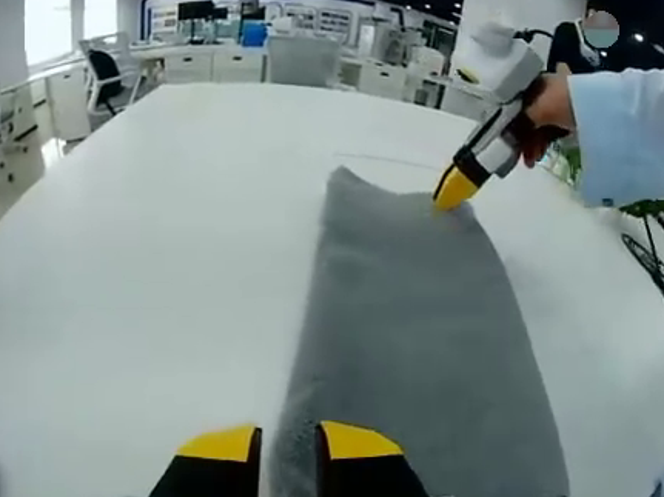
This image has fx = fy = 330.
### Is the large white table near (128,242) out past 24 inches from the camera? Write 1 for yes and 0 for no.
0

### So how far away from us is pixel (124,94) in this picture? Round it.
72 inches

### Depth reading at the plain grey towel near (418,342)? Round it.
9 inches

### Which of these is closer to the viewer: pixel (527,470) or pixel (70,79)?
pixel (527,470)

